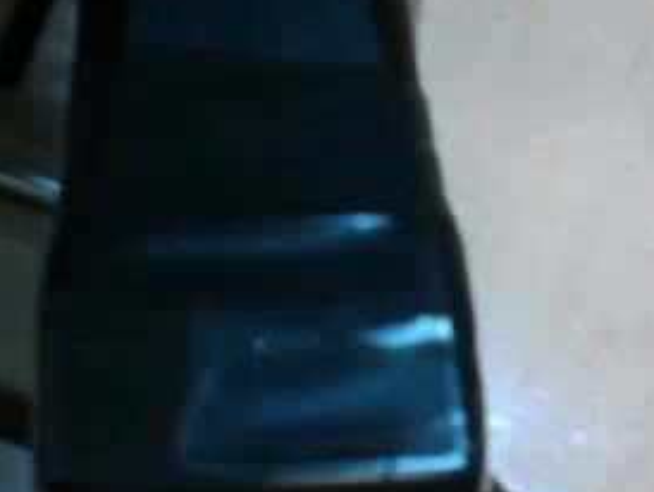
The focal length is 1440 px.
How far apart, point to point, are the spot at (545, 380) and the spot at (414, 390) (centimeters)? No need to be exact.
Approx. 16 centimeters.
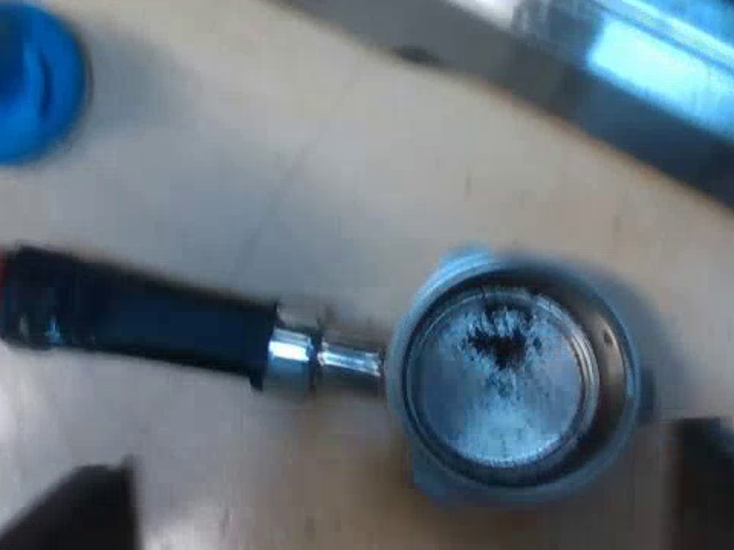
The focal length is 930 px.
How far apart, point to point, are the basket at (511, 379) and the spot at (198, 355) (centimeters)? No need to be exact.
Approx. 8 centimeters.
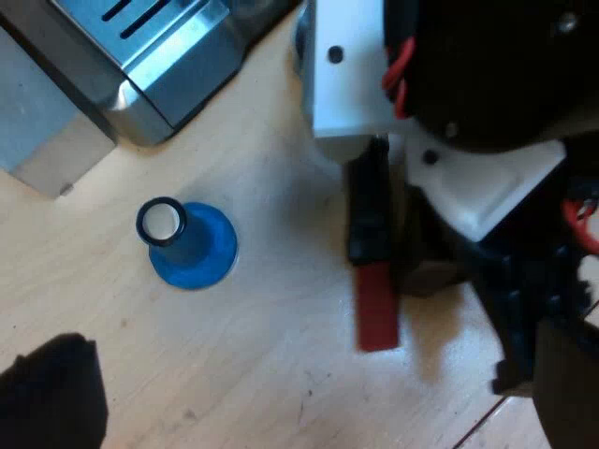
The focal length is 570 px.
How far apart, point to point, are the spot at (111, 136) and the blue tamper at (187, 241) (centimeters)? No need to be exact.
Approx. 11 centimeters.
